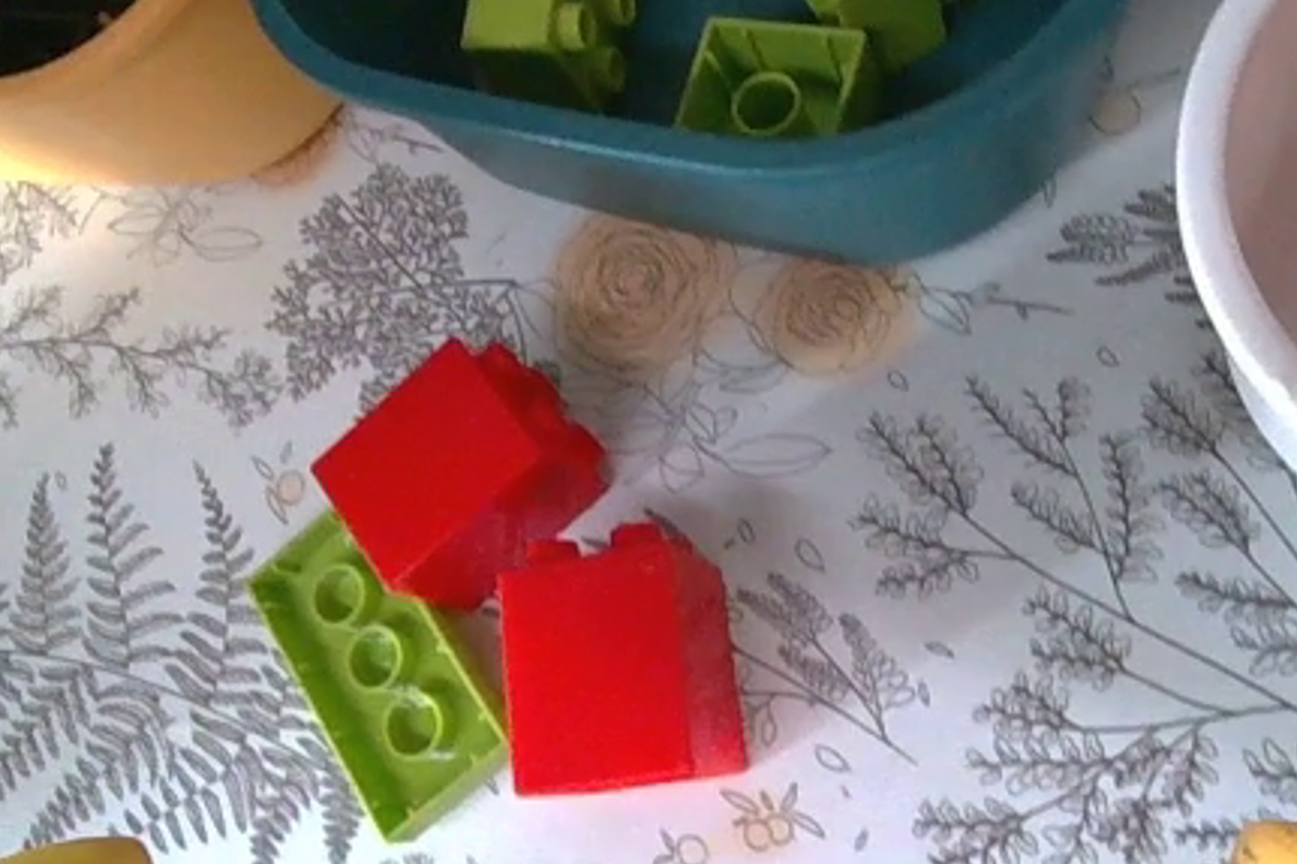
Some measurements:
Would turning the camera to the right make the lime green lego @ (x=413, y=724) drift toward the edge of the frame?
yes
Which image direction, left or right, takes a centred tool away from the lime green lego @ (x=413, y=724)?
right
